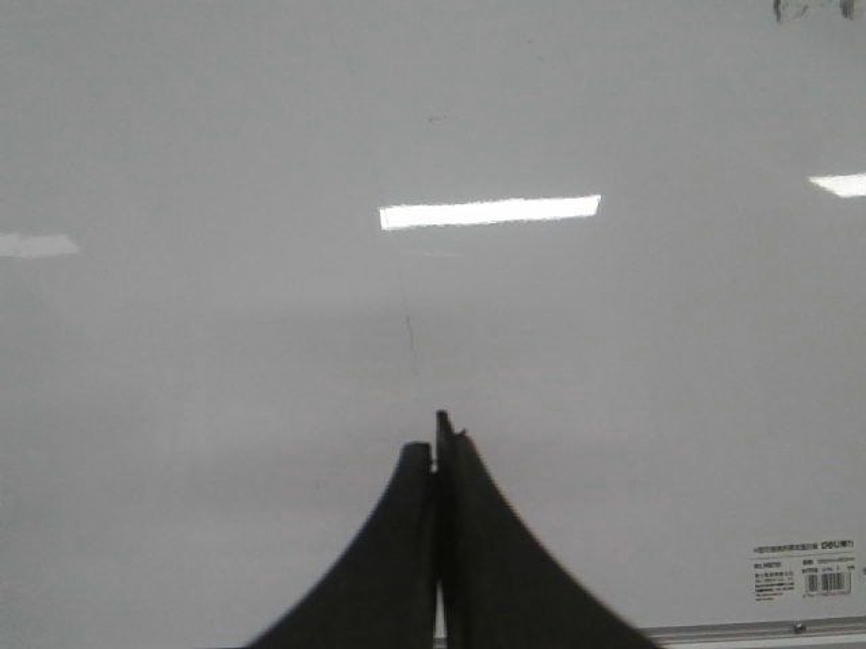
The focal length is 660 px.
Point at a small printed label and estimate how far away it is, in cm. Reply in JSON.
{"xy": [819, 568], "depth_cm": 32.7}
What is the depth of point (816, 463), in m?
0.32
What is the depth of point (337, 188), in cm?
31.4
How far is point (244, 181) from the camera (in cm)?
31.6
